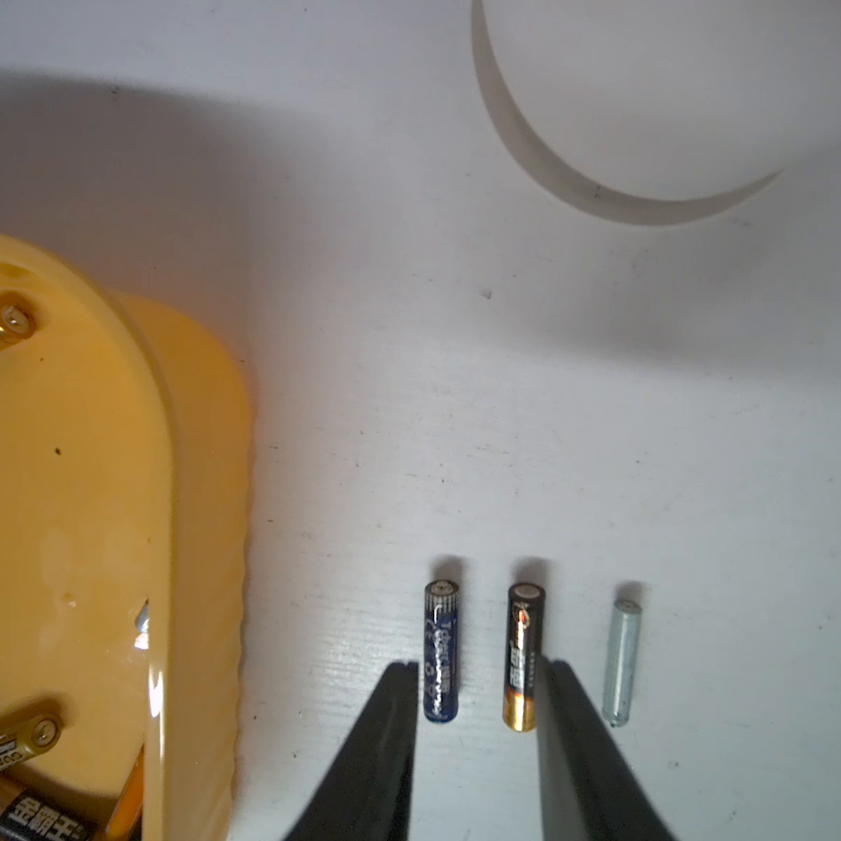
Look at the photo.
jaw tips to the grey-blue cylindrical battery at (439, 593) forward along the approach axis ... 6.6 cm
the shallow yellow plastic storage box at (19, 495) forward offset from fingertips along the tool axis ... 8.7 cm
L/R of the shallow yellow plastic storage box w.r.t. gripper ... Left
lateral correction for the grey-blue cylindrical battery at (439, 593) ... Left by 1.2 cm
